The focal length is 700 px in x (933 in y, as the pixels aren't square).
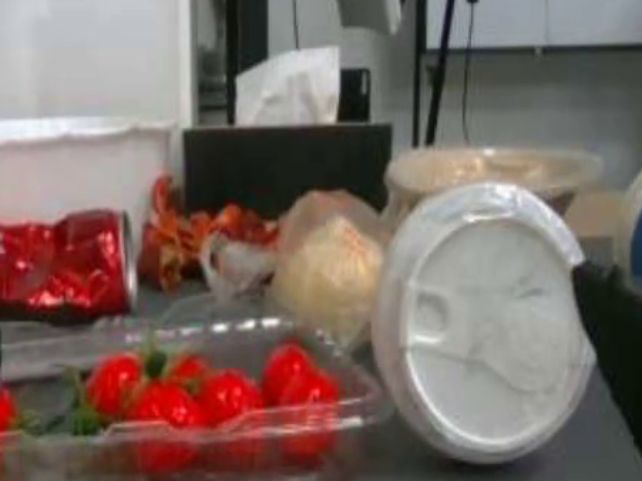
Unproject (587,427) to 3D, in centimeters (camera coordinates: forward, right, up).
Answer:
(31.5, 11.4, -6.1)

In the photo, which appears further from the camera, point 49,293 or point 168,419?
point 49,293

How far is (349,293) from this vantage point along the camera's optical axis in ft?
1.297

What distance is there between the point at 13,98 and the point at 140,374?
1.977 feet

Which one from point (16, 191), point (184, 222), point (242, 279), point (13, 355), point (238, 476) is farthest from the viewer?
point (184, 222)

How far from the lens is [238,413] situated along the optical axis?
27.0cm

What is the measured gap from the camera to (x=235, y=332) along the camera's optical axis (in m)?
0.330

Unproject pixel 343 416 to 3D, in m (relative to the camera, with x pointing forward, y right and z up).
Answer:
(0.255, 0.008, -0.048)

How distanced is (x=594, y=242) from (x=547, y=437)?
0.404m

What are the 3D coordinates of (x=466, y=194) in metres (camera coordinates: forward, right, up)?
(0.277, 0.055, 0.013)

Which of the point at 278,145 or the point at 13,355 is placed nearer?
the point at 13,355

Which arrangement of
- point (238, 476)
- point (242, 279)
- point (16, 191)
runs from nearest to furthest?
1. point (238, 476)
2. point (242, 279)
3. point (16, 191)

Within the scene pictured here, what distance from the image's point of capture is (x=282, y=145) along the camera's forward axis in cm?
72.7

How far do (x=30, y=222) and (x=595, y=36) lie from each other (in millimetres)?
2616

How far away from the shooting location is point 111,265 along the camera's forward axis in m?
0.423

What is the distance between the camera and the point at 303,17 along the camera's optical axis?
2716 millimetres

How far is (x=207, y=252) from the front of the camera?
394 millimetres

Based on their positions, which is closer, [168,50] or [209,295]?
[209,295]

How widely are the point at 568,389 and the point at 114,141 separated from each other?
1.103ft

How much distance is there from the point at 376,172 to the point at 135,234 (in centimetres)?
31.3

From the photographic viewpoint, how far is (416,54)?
2.599 meters

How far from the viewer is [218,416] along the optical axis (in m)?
0.266

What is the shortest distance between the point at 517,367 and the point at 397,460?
0.054 meters
